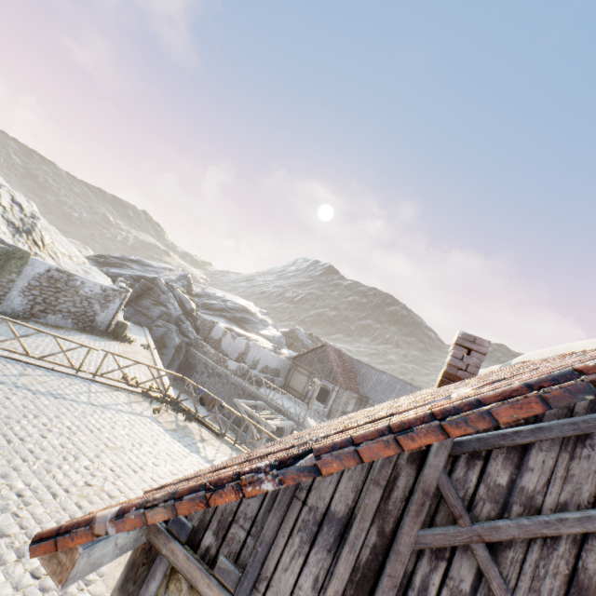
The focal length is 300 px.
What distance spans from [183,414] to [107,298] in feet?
33.6

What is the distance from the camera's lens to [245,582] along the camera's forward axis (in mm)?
2029

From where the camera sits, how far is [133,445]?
351 inches

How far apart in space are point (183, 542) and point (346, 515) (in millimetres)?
1261

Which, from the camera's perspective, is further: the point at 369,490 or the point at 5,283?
the point at 5,283

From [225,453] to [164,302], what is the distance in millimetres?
20657

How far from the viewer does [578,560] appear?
1.60 m

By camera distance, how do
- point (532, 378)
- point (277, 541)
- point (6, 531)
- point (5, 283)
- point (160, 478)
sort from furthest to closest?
1. point (5, 283)
2. point (160, 478)
3. point (6, 531)
4. point (277, 541)
5. point (532, 378)

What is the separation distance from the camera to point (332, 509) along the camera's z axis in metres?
2.02

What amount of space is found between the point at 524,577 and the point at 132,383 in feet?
46.0

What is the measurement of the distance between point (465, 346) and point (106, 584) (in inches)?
286

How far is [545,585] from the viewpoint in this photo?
63.4 inches

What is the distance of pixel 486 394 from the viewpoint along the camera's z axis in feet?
4.70

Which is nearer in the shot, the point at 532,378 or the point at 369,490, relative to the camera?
the point at 532,378

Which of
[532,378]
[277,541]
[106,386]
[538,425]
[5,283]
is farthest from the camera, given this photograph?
[5,283]

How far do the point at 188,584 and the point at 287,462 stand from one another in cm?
186

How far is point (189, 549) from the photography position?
7.32ft

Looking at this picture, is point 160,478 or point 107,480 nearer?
point 107,480

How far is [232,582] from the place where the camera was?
204 cm

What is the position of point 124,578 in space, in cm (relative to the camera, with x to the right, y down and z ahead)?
(-149, 242, 256)

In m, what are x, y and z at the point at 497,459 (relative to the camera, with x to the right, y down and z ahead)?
(1.22, 0.99, 1.83)

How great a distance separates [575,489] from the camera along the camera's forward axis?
5.51 feet

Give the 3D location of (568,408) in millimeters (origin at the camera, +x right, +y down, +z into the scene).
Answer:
(1625, 663, 1790)
